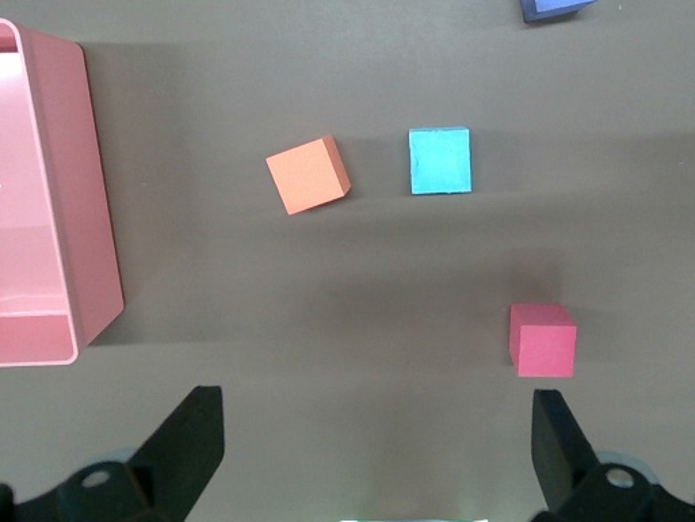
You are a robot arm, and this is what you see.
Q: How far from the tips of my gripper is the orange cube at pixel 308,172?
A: 37.0 cm
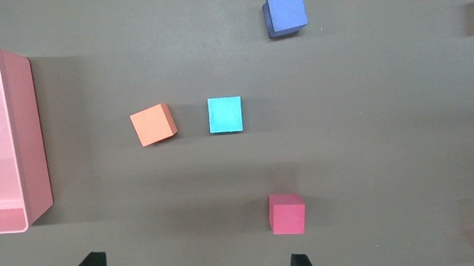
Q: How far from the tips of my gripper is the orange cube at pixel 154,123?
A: 41.6 cm
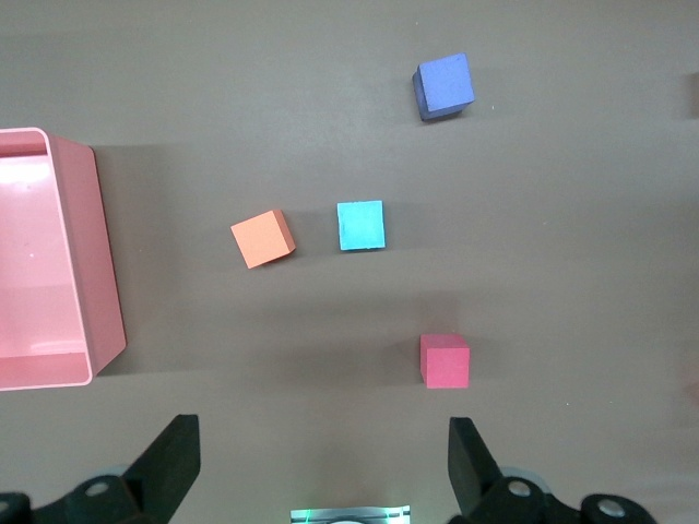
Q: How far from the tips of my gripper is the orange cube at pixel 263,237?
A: 41.3 cm
